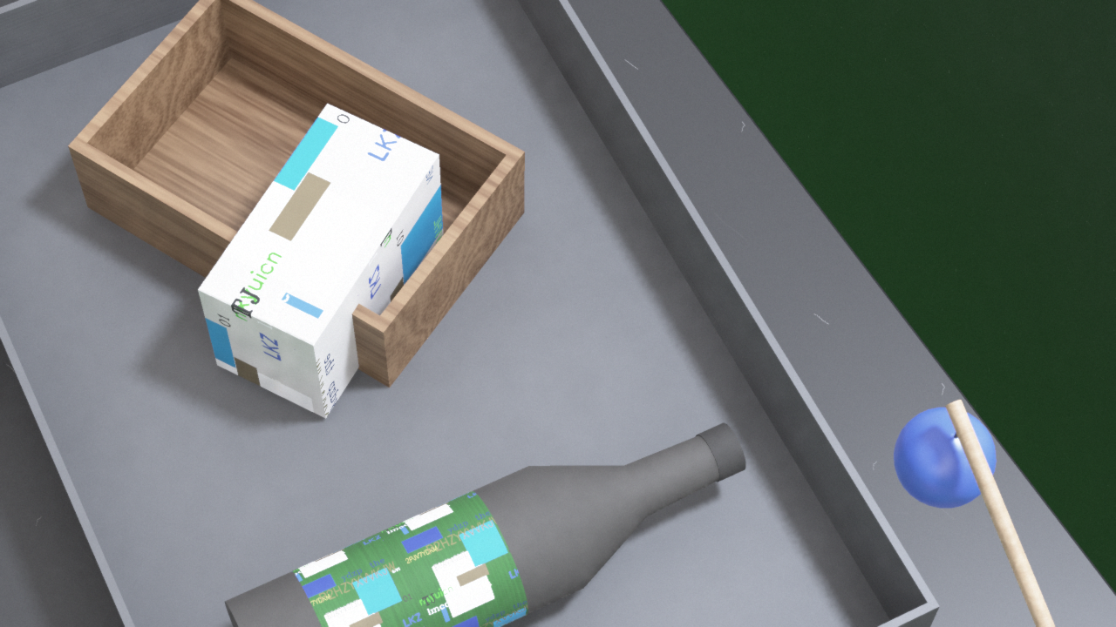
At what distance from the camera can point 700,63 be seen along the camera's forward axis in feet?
4.863

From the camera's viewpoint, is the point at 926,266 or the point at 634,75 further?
the point at 926,266

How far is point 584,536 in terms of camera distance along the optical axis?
4.087 ft

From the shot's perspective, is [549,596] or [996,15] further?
[996,15]

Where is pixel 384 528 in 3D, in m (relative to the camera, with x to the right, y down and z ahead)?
(-0.101, 0.126, 1.317)

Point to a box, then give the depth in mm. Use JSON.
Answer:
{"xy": [322, 258], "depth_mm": 1290}

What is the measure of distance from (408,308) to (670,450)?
0.175 m

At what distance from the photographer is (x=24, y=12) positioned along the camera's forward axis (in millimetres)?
1410

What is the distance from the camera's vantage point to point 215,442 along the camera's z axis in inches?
52.81

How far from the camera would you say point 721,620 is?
4.242 feet

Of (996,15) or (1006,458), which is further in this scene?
(996,15)

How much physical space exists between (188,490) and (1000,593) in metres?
0.478

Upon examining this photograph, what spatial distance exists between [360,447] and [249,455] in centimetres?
6.6

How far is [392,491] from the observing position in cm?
132.8

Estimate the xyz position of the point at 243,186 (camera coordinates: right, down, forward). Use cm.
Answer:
(-19.9, -8.0, 142.4)

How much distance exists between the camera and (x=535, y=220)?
4.655 feet

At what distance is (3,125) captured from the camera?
144.6cm

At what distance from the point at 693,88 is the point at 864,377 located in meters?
0.233

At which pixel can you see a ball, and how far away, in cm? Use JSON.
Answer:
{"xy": [938, 460], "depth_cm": 87.0}
